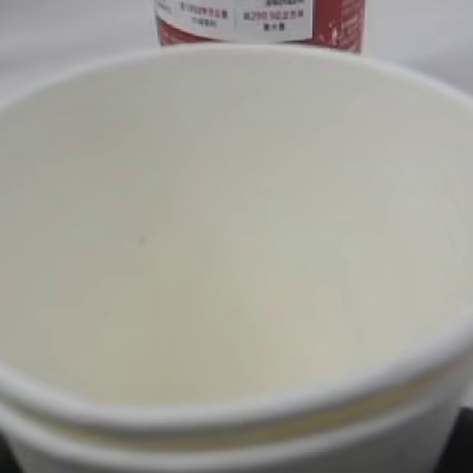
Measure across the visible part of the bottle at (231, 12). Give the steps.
Physical size ≈ 6.4 cm
Opposite edges: (156, 12), (364, 12)
Size in pixels = 364 − 156 = 208 px
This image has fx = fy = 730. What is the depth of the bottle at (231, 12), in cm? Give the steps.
Distance from the camera = focal length × physical size / size in pixels = 730 × 6.4 / 208 = 22.5 cm
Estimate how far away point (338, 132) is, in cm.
11.0
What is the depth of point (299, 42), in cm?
21.6
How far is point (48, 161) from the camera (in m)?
0.10
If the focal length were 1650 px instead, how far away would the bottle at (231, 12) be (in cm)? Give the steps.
Distance from the camera = focal length × physical size / size in pixels = 1650 × 6.4 / 208 = 50.8 cm
